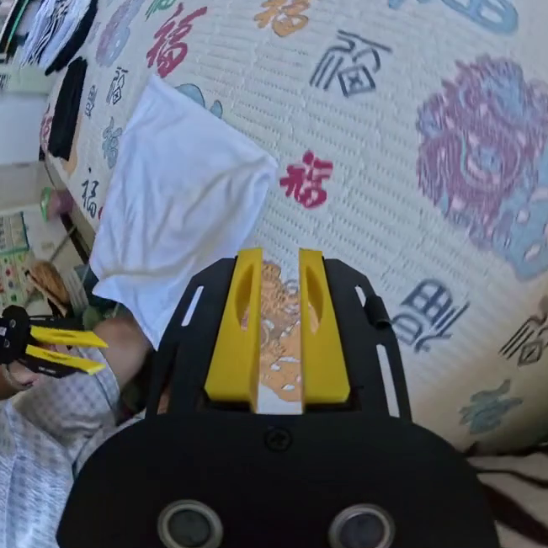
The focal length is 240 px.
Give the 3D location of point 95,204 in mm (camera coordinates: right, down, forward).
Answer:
(-383, -141, 408)

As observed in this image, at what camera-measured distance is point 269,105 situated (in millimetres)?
194

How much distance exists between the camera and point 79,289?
1.01m

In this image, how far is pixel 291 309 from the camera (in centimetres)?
25.7

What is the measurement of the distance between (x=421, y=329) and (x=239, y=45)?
13.96 inches

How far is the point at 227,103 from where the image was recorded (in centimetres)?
21.2

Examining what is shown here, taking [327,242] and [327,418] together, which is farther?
[327,242]

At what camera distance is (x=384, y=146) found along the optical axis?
0.16 metres

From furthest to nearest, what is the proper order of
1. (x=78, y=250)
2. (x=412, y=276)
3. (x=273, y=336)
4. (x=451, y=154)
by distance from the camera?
1. (x=78, y=250)
2. (x=273, y=336)
3. (x=412, y=276)
4. (x=451, y=154)

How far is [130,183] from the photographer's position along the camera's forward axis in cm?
32.3

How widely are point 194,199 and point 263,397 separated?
28.9 cm

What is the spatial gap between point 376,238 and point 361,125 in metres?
0.10

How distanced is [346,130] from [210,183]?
15.8 centimetres

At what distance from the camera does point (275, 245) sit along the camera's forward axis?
0.24m

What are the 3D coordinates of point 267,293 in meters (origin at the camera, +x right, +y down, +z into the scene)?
(-0.008, 0.021, 0.265)

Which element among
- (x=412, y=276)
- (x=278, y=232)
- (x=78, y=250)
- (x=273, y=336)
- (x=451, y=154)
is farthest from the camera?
(x=78, y=250)

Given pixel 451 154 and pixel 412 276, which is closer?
pixel 451 154

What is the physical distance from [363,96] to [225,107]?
0.14 meters

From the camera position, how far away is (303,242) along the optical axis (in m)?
0.23

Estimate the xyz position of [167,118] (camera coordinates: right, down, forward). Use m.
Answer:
(-0.143, -0.202, 0.252)

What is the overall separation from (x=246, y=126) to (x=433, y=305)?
0.834 feet

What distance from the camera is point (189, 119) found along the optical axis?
9.39 inches
